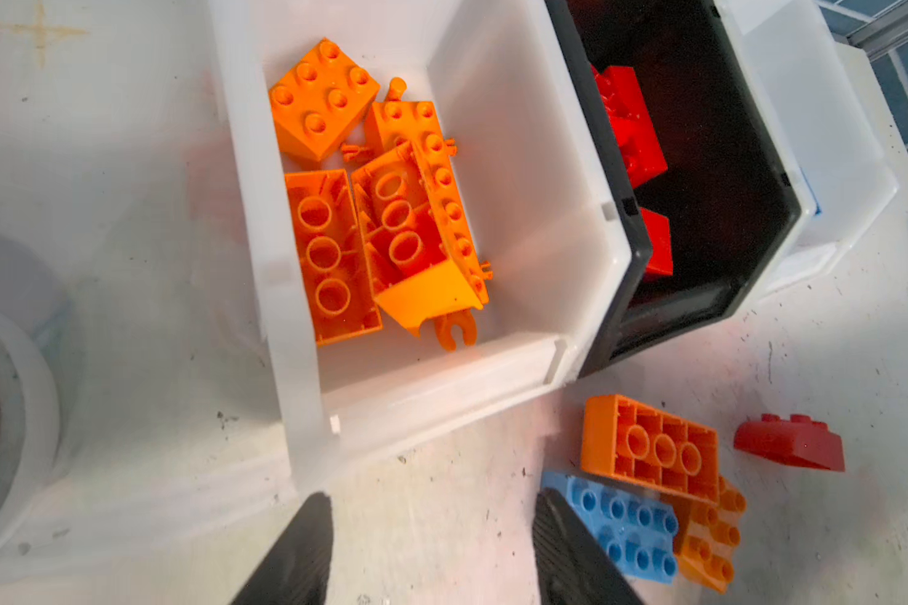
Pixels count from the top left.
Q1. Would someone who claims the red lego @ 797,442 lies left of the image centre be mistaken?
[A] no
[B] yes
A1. [B]

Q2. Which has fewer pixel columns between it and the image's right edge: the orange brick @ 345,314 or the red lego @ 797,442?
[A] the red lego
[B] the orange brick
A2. [A]

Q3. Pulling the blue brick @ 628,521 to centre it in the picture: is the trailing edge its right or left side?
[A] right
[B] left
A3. [A]

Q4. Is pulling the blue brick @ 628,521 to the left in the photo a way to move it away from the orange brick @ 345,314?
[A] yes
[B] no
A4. [B]

